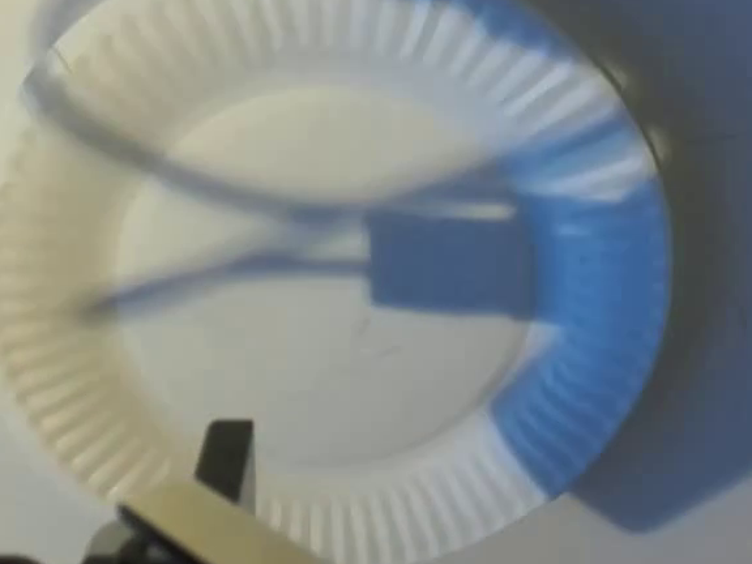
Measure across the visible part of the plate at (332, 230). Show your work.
Physical span ≈ 21.5 cm
Opposite edges: (7, 153), (658, 341)
Span in pixels = √((658 - 7)² + (341 - 153)²) = 678 px
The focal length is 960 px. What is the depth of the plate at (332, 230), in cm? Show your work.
Depth = focal length · physical span / span in pixels = 960 · 21.5 / 678 = 30.4 cm
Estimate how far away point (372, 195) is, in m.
0.305
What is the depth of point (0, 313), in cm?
31.5
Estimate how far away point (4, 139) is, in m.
0.292
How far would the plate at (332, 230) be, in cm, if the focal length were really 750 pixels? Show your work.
Depth = focal length · physical span / span in pixels = 750 · 21.5 / 678 = 23.8 cm
